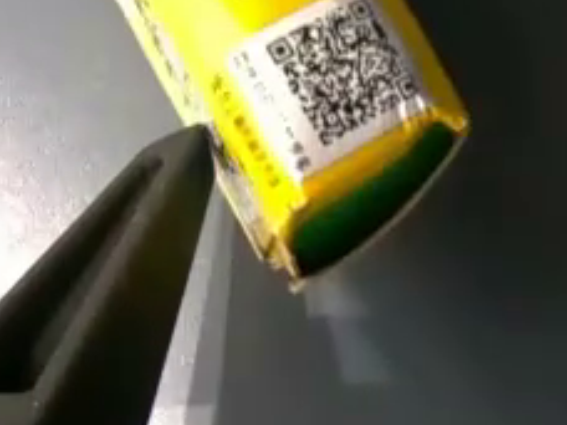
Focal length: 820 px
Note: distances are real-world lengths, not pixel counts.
distance from the point at <548, 311> to the point at <277, 165> is roughly 7 cm
In this image, the depth of the point at <381, 98> is roughly 11 cm.
From where the picture was taken, the point at <277, 165> is about 11 cm away.
Of the point at <145, 329> and the point at <548, 311>, nearest the camera position is the point at <145, 329>.
The real-world distance between the point at <232, 239> and the point at <381, 98> is approximately 6 cm.
Comparing the point at <190, 175> and the point at <232, 239>, the more distant object is the point at <232, 239>.
